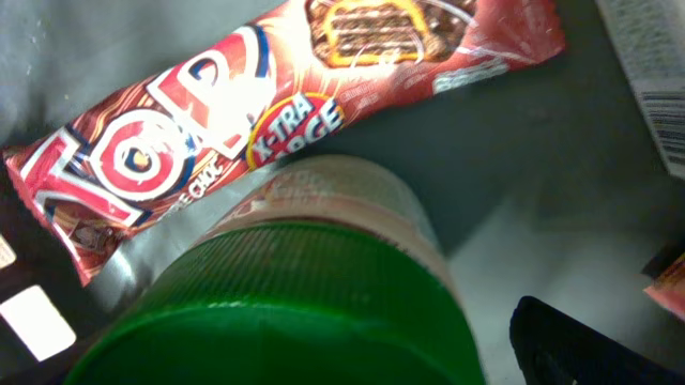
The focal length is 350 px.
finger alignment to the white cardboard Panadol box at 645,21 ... 8.4 cm to the right, then 7.3 cm up
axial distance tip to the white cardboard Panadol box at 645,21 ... 3.6 cm
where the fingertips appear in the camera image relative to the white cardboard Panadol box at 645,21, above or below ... below
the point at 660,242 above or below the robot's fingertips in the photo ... above
